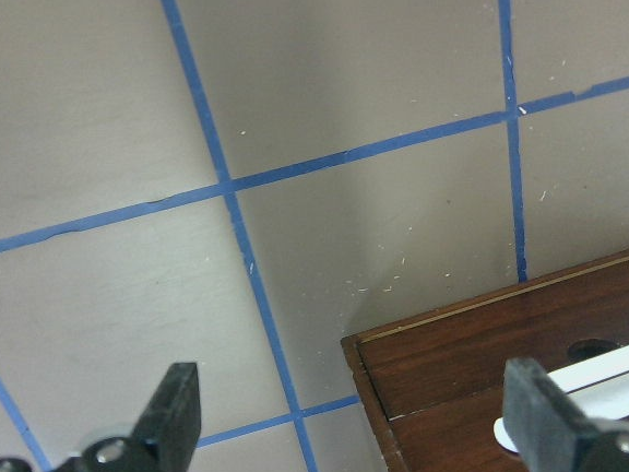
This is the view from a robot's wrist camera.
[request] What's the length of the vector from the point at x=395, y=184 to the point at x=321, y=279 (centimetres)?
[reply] 10.3
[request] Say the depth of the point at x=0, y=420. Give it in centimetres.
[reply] 44.6
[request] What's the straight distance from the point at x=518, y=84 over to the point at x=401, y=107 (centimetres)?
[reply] 9.7
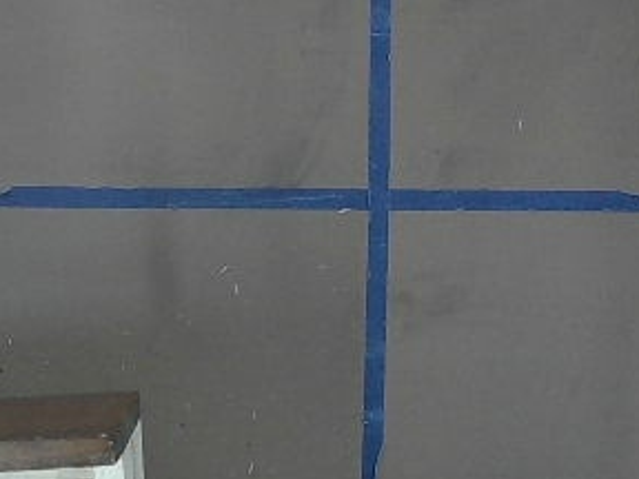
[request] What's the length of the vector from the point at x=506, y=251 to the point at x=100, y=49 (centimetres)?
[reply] 21.3
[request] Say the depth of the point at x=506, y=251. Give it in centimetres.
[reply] 50.0
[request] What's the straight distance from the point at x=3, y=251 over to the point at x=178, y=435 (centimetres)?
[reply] 12.0
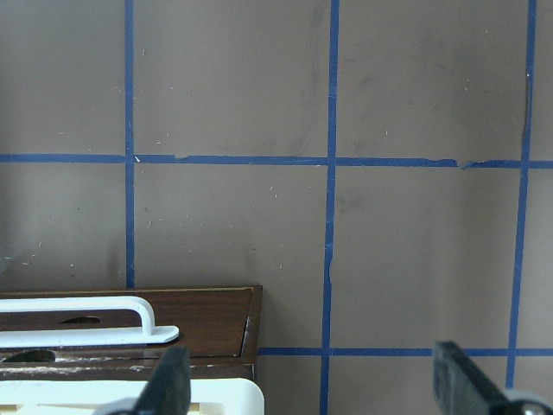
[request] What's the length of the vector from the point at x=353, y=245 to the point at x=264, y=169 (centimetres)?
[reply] 14.4
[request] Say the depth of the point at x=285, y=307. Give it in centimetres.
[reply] 50.0
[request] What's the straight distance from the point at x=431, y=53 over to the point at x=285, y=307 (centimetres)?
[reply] 35.5
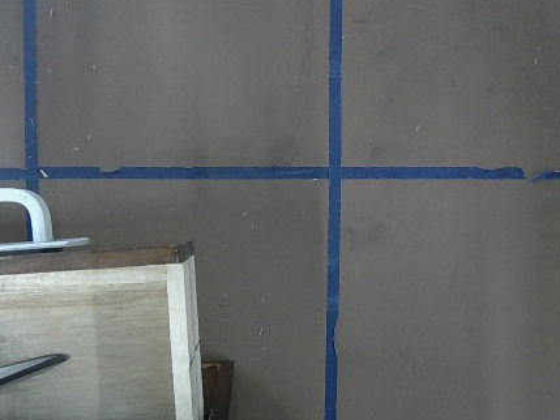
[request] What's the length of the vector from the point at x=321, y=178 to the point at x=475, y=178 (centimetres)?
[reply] 12.5
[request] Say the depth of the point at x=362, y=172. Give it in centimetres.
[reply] 49.6
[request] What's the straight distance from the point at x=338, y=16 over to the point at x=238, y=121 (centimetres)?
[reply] 11.5
